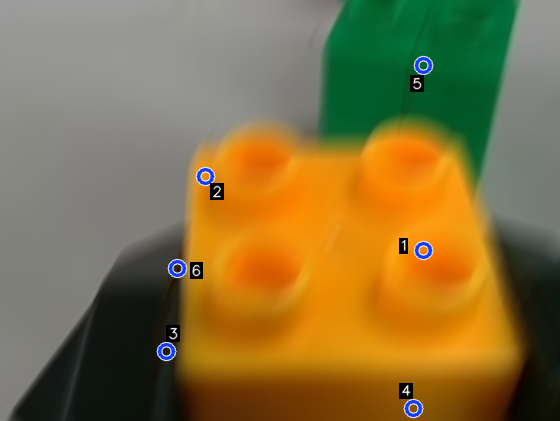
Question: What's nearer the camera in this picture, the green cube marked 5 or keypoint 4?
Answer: Keypoint 4

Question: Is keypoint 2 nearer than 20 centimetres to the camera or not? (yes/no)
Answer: Yes

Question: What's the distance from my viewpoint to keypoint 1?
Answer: 7.8 centimetres

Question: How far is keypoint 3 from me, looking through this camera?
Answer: 7.2 centimetres

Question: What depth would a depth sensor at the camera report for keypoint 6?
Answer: 8.6 centimetres

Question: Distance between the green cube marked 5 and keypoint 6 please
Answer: 7.2 centimetres

